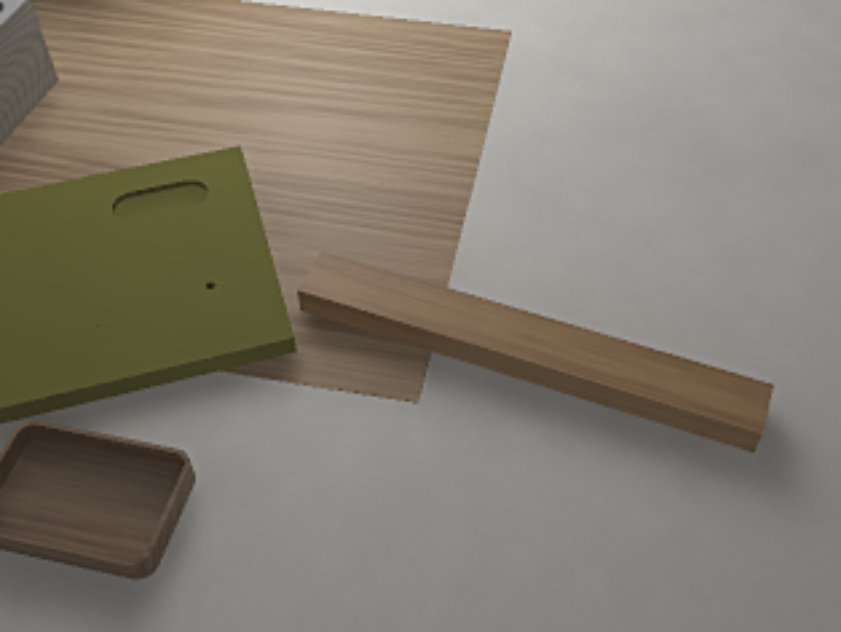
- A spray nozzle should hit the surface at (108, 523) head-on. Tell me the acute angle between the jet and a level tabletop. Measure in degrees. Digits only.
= 90
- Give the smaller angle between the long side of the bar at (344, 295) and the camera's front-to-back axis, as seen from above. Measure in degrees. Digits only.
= 66
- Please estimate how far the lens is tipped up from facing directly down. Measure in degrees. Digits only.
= 39
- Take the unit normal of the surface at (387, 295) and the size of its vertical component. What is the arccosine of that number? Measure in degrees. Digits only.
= 0
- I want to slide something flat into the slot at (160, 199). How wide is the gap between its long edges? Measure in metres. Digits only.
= 0.02
